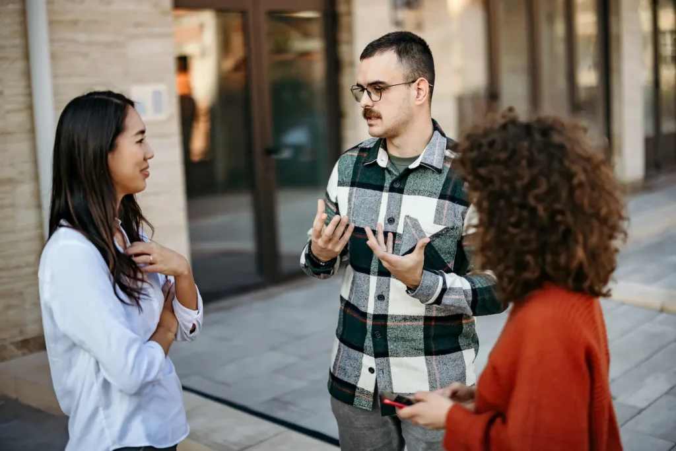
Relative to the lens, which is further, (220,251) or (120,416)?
(220,251)

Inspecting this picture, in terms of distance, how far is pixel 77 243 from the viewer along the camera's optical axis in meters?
1.76

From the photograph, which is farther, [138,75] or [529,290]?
[138,75]

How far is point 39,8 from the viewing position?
452 cm

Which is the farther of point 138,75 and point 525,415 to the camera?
point 138,75

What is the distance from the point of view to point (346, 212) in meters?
2.25

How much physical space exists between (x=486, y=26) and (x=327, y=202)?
6.90m

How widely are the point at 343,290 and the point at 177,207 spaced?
136 inches

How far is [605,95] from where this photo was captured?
34.3 ft

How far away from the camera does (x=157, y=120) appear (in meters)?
5.38

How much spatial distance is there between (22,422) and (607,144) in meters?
3.41

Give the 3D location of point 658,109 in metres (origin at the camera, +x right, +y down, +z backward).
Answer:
(4.86, -1.75, -11.65)

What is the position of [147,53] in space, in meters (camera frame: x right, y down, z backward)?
(-1.31, -1.18, -5.27)

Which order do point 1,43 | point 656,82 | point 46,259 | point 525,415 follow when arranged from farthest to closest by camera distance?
point 656,82 → point 1,43 → point 46,259 → point 525,415

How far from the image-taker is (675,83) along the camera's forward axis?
40.0 feet

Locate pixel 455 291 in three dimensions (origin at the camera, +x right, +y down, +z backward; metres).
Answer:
(0.31, 0.18, -2.04)

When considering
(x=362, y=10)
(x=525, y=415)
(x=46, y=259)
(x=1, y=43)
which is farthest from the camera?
(x=362, y=10)

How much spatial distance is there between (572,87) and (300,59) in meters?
4.93

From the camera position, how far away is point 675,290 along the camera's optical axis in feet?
19.0

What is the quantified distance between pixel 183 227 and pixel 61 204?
3767mm

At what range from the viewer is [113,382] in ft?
5.70

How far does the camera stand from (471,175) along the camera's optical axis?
1.49 metres

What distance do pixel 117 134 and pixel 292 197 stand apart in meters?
4.77
